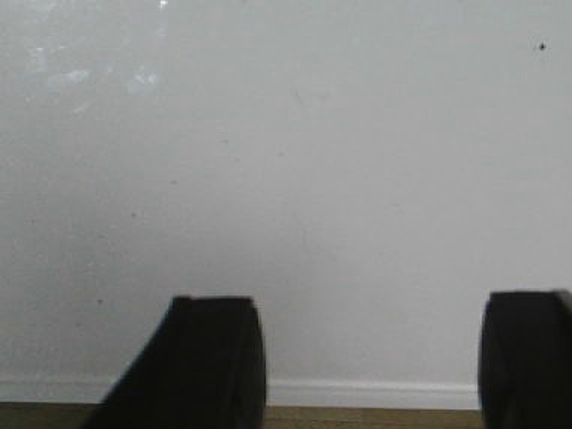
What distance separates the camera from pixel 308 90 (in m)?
0.338

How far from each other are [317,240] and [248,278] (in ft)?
0.109

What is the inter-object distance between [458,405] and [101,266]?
0.155 metres

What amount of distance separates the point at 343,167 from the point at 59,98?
0.125 m

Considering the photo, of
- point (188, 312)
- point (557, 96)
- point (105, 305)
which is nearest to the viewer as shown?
point (188, 312)

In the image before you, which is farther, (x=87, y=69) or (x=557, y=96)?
(x=557, y=96)

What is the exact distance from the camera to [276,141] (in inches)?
12.98

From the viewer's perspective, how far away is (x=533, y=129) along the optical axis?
13.57 inches

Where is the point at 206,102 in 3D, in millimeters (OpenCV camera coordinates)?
(-35, -50, 331)

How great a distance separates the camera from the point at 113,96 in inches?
12.88

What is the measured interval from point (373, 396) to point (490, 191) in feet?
0.349

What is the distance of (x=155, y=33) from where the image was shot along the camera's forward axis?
337mm

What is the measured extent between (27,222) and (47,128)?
0.041 m

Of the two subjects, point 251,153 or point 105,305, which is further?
point 251,153

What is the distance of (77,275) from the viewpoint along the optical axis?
30.6cm

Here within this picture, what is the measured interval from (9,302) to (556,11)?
0.941 ft

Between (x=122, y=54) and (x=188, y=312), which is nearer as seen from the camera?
(x=188, y=312)

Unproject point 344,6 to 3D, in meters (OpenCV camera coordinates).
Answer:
(0.028, -0.101, 0.351)

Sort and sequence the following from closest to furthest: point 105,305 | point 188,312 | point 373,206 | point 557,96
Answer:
point 188,312, point 105,305, point 373,206, point 557,96

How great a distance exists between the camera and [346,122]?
33.6cm

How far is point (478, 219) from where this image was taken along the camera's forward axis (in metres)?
0.330

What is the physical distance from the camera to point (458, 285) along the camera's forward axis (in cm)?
32.1

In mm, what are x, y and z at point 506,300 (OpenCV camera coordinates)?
(32, 13, 106)
